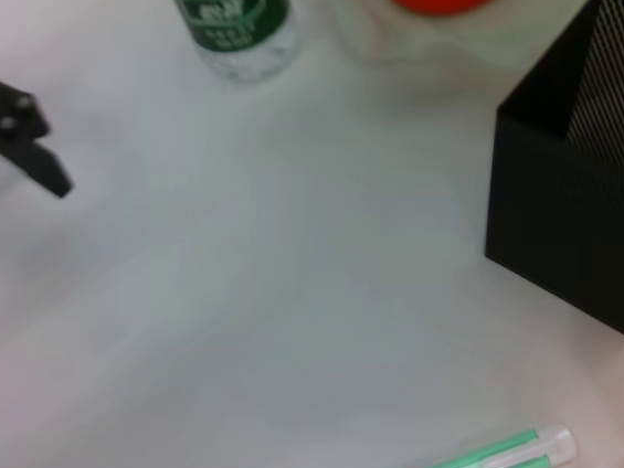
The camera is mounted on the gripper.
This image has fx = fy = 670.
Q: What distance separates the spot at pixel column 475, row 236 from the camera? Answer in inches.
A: 12.5 in
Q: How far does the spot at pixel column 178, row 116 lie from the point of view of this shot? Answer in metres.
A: 0.391 m
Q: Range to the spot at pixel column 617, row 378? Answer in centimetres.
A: 27.5 cm
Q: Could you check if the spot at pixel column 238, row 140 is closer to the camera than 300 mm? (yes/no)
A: no
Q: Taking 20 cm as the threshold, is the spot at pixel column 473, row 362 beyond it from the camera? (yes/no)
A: yes
